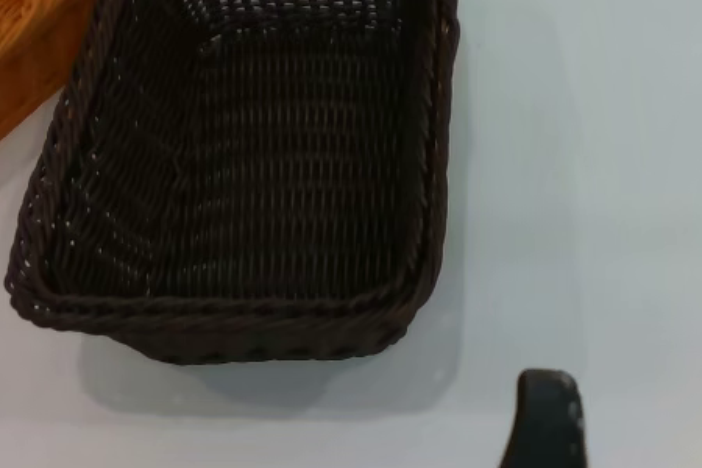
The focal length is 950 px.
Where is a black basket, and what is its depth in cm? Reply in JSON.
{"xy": [255, 139], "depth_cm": 59.1}
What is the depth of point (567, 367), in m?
0.50
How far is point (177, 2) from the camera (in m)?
0.62
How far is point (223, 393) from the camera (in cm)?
49.5
